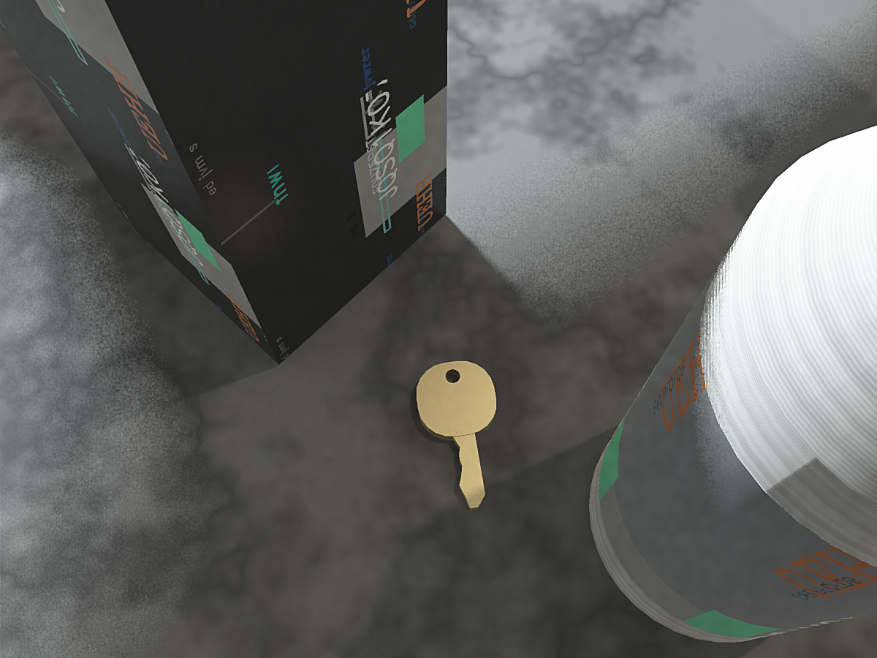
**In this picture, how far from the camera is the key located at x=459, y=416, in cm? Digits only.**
21.2

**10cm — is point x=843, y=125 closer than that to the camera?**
No.

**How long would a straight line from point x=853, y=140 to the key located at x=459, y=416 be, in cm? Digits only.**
12.9

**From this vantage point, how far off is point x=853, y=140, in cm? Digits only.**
10.2

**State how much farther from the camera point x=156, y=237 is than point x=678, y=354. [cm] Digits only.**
9.2

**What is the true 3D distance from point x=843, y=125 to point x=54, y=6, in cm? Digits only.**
23.2

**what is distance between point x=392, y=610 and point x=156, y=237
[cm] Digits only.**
11.8

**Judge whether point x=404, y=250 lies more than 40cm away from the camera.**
No.

